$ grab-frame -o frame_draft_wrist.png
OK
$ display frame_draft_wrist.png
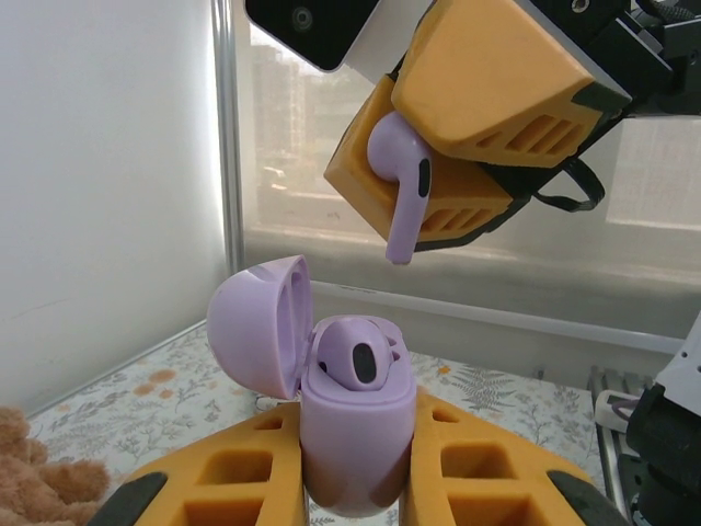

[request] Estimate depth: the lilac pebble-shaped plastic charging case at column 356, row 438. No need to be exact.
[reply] ~7 cm
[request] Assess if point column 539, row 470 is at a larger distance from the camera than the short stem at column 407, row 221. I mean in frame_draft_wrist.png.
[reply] nope
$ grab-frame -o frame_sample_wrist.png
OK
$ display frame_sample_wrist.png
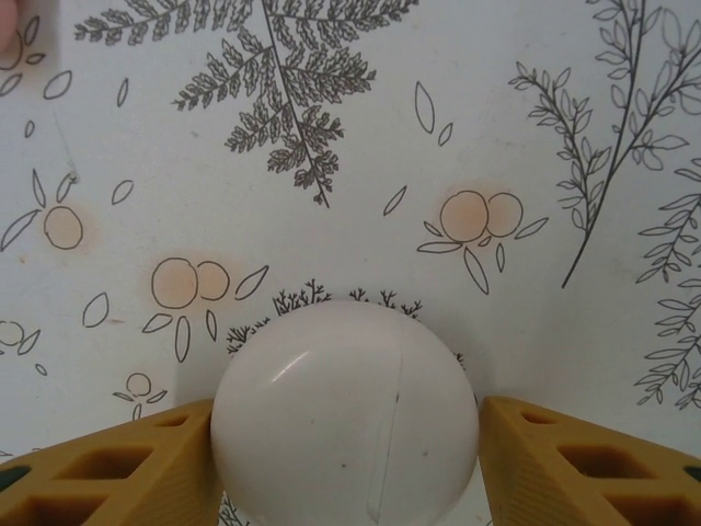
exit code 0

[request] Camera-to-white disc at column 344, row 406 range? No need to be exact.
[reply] ~7 cm
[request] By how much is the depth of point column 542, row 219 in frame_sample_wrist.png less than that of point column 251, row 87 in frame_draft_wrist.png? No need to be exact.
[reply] 80 cm
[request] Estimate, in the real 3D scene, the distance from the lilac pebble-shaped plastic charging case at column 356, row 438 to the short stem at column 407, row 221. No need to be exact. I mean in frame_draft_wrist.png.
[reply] ~5 cm
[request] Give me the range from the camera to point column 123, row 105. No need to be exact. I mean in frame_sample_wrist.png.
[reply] ~8 cm
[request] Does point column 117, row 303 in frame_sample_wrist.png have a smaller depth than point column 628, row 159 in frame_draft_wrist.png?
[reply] yep
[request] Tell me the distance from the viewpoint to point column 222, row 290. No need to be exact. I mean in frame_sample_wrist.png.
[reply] ~9 cm
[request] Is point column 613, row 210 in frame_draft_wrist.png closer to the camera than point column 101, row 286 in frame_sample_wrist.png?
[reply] nope
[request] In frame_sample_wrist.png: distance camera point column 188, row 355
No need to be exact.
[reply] ~9 cm
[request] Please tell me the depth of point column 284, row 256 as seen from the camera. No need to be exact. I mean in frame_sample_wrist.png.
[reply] ~9 cm
